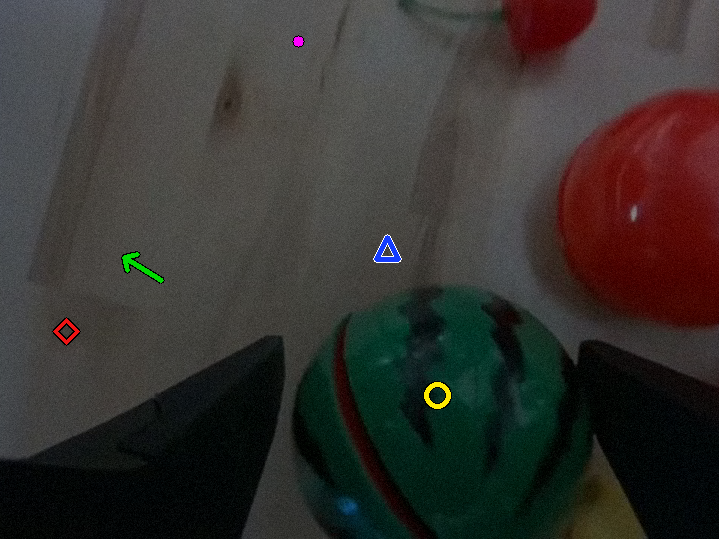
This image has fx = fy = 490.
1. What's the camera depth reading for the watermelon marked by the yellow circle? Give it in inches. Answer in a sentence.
The watermelon marked by the yellow circle sits about 3.3 inches away.
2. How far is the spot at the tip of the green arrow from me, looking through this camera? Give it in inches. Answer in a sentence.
I'd estimate 5.8 inches.
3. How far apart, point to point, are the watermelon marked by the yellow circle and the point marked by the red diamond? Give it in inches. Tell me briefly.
Straight line: 4.7 inches.
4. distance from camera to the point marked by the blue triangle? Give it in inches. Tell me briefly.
Looks like 5.5 inches.
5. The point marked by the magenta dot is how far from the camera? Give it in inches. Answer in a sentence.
It's 5.8 inches away.
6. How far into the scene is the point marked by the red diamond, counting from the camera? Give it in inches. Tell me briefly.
Around 5.8 inches.
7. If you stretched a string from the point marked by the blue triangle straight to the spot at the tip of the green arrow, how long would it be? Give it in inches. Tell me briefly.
Just about 3.1 inches.
